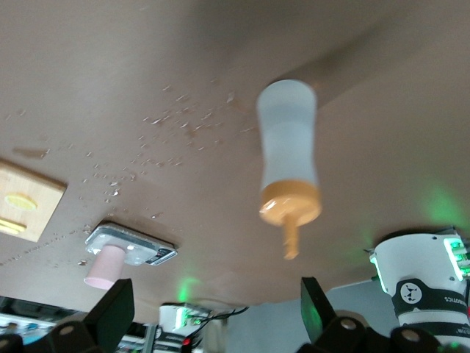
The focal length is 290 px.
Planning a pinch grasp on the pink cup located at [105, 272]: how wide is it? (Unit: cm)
Just about 6.6 centimeters.
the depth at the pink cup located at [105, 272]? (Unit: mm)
The pink cup located at [105, 272] sits about 626 millimeters away.
